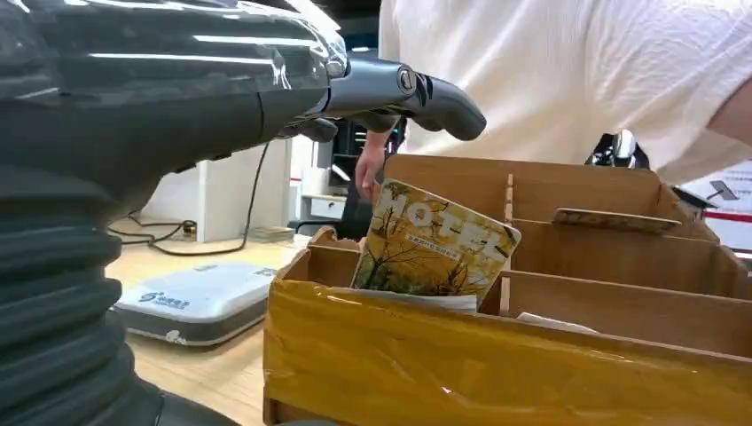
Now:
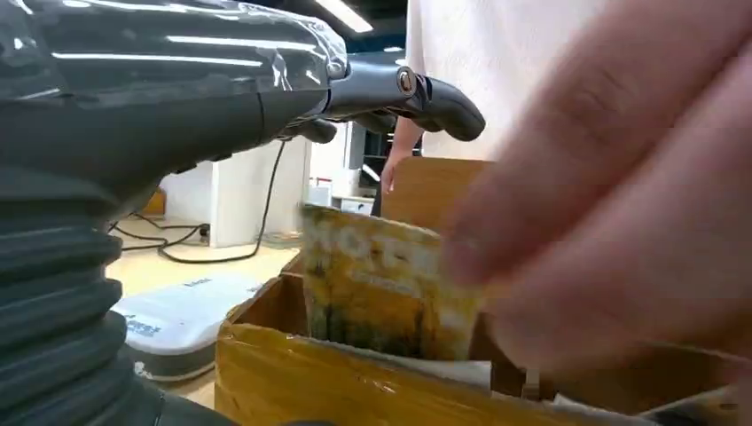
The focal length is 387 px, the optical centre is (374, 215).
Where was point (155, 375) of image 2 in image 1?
[189, 341]
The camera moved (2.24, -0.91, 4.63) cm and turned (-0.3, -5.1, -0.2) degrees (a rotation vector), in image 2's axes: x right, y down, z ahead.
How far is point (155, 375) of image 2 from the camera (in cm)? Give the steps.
Same point in image 1: (189, 341)
Lens distortion: small
Corrected for the turn = (189, 341) rotated by (0.3, 5.1, 0.2) degrees = (230, 334)
Parallax in x = 230 - 155 = 75 px
Pixels from centre = 230 - 374 = -144 px
Depth = (focal length × move right - pixels from centre × move ahead) / parallax = (387 × 2.24 - (-144) × 4.63) / 75 = (866.88 - (-666.72)) / 75 = 1533.6 / 75 = 20.4 cm
